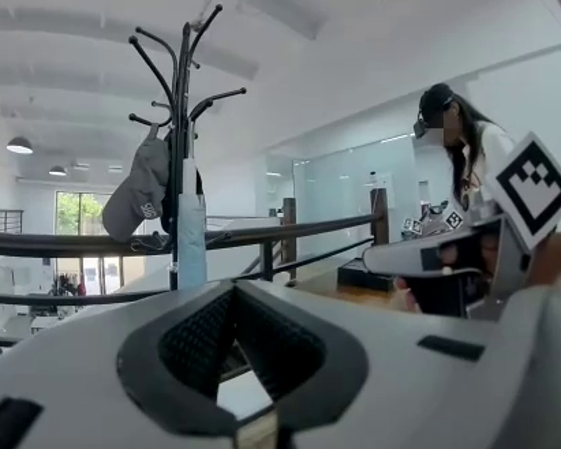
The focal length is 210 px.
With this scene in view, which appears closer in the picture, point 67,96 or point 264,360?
point 264,360

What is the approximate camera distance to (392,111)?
221.8cm

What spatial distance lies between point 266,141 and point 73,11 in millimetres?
3678

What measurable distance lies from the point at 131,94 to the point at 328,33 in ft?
12.900

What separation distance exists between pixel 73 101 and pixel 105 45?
1.856m

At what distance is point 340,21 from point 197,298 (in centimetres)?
344.9

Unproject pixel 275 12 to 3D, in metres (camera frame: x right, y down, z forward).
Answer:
(0.087, -2.608, 1.771)

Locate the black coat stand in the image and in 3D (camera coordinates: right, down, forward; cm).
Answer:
[186, 119], at (-24.3, -27.4, 45.4)

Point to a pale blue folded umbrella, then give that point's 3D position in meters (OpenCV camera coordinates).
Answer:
(190, 236), at (-0.193, 0.032, 0.426)

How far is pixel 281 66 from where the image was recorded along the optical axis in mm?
2774

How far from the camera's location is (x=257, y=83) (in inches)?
127.51

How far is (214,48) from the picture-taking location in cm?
244.8

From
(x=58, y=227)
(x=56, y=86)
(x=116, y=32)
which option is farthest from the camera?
(x=58, y=227)

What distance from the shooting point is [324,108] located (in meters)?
2.443

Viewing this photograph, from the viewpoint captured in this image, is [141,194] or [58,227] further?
[58,227]

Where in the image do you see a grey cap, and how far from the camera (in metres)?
(139, 193), 0.378 metres

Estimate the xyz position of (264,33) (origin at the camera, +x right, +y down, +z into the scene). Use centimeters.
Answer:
(-10.1, -287.0, 230.8)

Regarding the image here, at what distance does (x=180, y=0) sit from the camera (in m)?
1.431

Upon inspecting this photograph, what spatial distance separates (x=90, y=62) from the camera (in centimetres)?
179.7

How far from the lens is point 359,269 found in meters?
1.055
